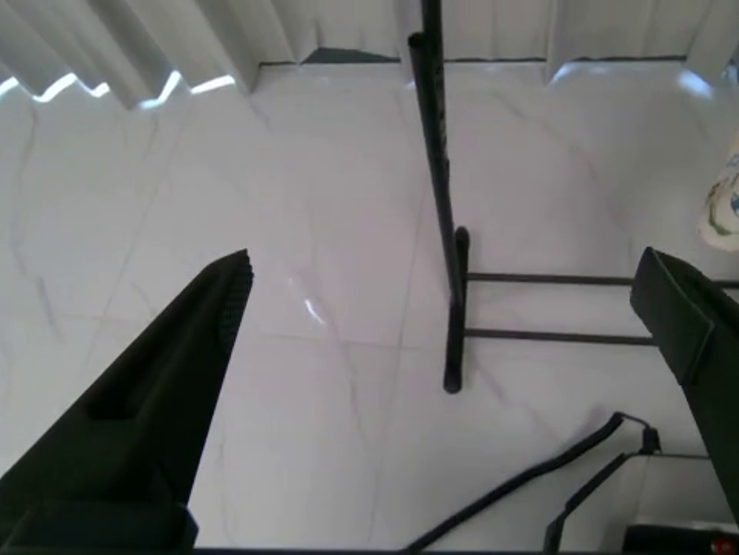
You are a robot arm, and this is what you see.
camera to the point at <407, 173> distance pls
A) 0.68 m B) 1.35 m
B
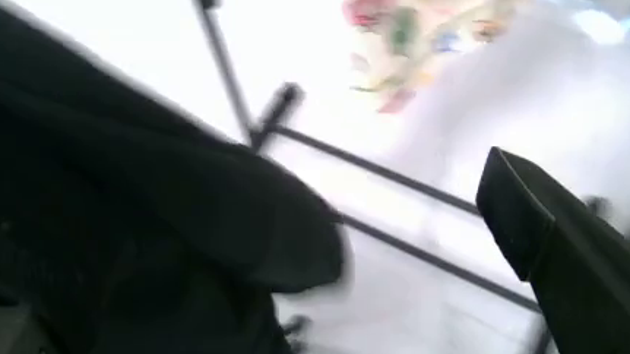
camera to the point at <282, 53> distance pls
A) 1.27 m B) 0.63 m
A
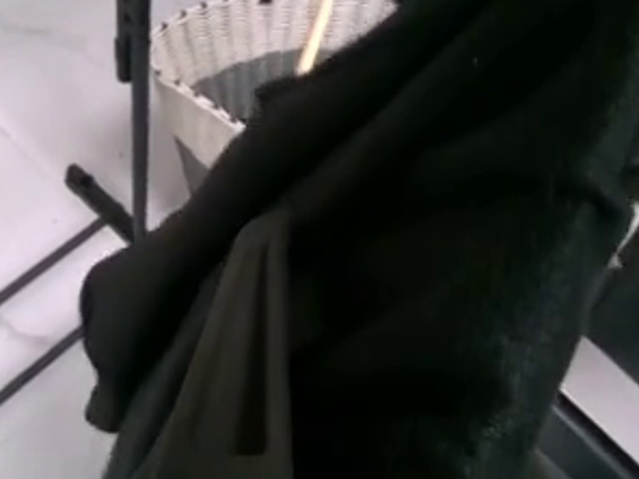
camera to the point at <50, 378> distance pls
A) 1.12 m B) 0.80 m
A
